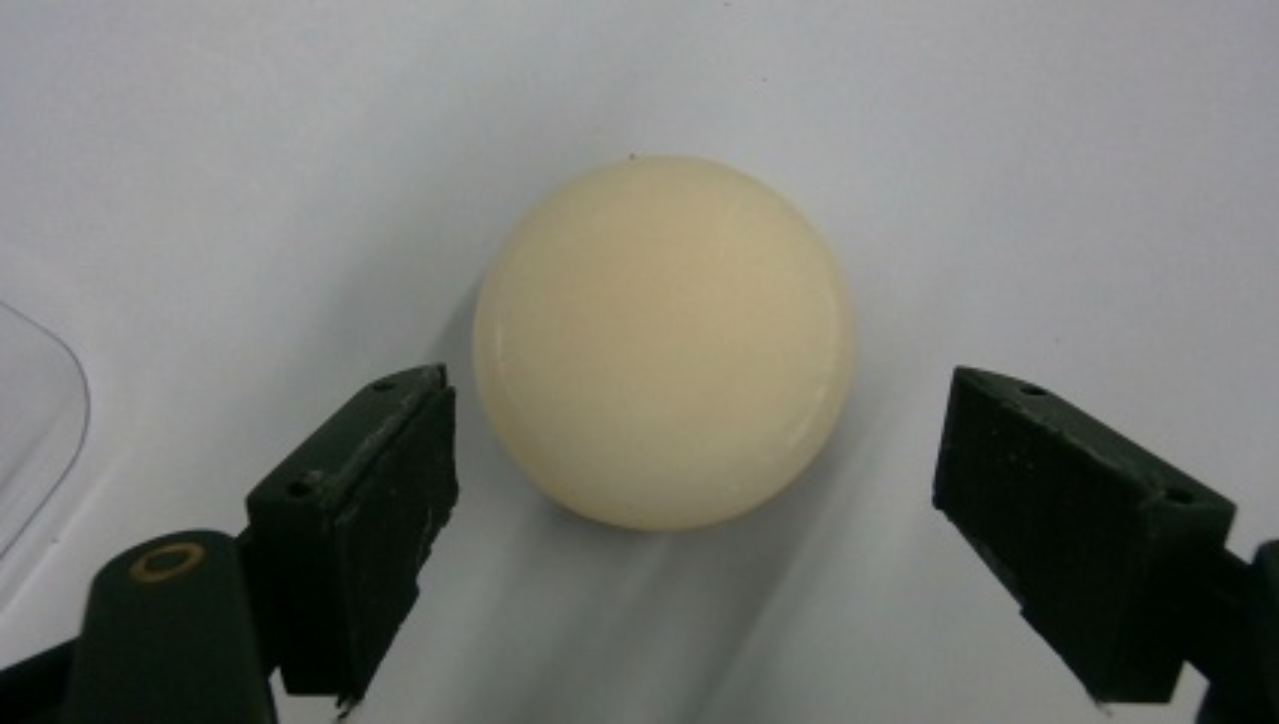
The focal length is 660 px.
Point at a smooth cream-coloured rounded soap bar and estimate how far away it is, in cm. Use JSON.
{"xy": [665, 315], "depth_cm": 11.1}
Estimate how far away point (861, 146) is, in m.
0.152
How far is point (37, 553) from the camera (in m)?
0.138
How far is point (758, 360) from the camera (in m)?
0.110
